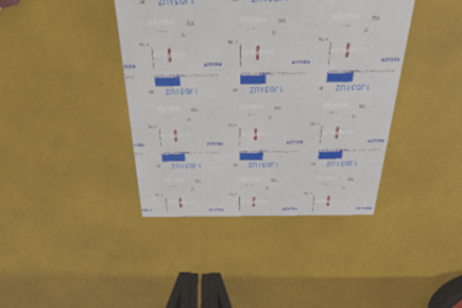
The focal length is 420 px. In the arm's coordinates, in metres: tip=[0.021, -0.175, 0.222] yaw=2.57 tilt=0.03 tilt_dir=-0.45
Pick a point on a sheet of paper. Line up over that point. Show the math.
Sheet of paper: pixel (263, 34)
Going straight down, the gripper lands at: (212, 63)
Offset right in the picture ~ 0.037 m
Offset up in the picture ~ 0.022 m
Picture right, in the arm's axes = (cos(yaw), sin(yaw)) = (cos(2.57), sin(2.57)) = (-0.841, 0.541)
Picture up, in the arm's axes = (-sin(yaw), cos(yaw)) = (-0.541, -0.841)
Move = offset right * picture right + offset up * picture up = 0.037 * (-0.841, 0.541) + 0.022 * (-0.541, -0.841) = (-0.043, 0.002) m
Goal = tip + move = (0.021, -0.175) + (-0.043, 0.002) = (-0.022, -0.173) m
Length of the move = sqrt((-0.043)**2 + 0.002**2) = 0.043 m
Lined up to begin with (within 0.02 m)? 0.043 >= 0.02, so no
